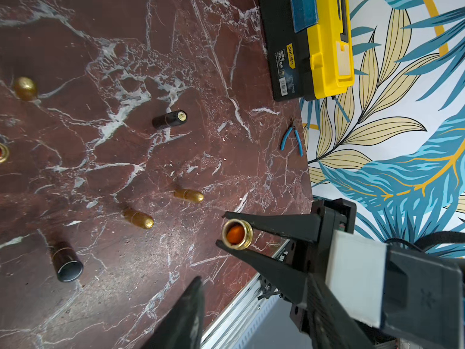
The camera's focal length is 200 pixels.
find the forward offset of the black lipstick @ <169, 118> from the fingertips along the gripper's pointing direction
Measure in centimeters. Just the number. 23.4
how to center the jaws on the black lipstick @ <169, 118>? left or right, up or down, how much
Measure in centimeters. left 12.7 / up 1.5
